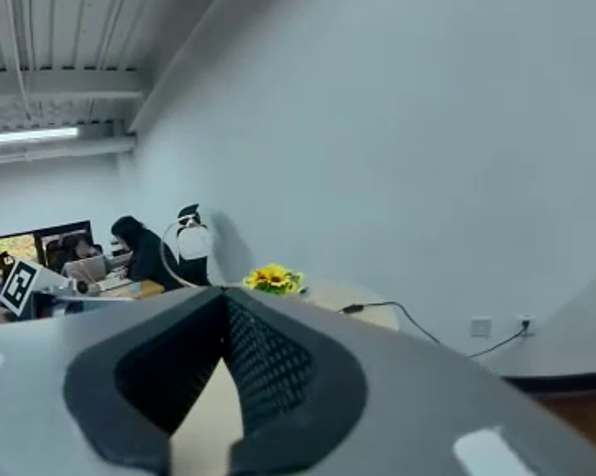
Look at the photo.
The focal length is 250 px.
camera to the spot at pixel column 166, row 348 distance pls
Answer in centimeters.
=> ~8 centimeters
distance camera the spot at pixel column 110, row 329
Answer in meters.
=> ~0.07 meters
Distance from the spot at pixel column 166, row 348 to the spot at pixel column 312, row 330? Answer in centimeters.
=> ~5 centimeters
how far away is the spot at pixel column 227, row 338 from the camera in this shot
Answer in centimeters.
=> ~12 centimeters
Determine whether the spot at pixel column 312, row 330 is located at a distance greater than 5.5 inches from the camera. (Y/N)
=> N
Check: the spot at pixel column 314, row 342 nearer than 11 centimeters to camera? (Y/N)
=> Y
